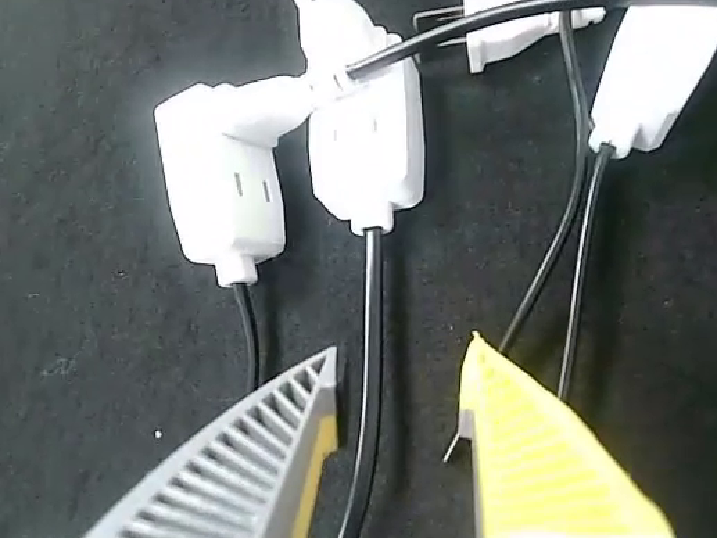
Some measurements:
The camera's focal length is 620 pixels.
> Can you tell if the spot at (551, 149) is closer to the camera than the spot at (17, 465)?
yes
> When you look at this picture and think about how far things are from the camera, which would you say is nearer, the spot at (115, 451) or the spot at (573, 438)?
the spot at (573, 438)
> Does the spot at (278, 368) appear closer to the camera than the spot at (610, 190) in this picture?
no
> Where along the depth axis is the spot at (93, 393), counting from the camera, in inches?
8.3 inches
